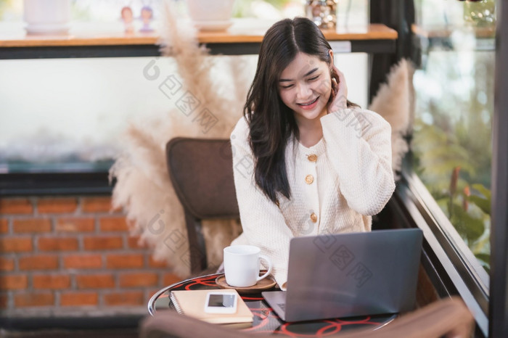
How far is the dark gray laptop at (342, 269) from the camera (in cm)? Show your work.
Edges: (261, 293), (417, 280)
True size ≈ 38.4 cm
Apparent size = √((417 − 261)² + (293 − 280)²) = 157 px
Focal length ≈ 1130 px
Depth = focal length × true size ÷ apparent size = 1130 × 38.4 ÷ 157 = 276.4 cm
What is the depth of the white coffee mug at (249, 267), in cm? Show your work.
Edges: (223, 266), (272, 266)
True size ≈ 13.3 cm
Apparent size = 272 − 223 = 49 px
Depth = focal length × true size ÷ apparent size = 1130 × 13.3 ÷ 49 = 306.7 cm
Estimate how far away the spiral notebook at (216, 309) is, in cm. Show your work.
Edges: (174, 307), (247, 306)
True size ≈ 18.6 cm
Apparent size = √((247 − 174)² + (307 − 306)²) = 73 px
Depth = focal length × true size ÷ apparent size = 1130 × 18.6 ÷ 73 = 287.9 cm
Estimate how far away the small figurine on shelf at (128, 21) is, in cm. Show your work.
Edges: (126, 6), (128, 34)
True size ≈ 10.5 cm
Apparent size = √((128 − 126)² + (34 − 6)²) = 28 px
Depth = focal length × true size ÷ apparent size = 1130 × 10.5 ÷ 28 = 423.8 cm
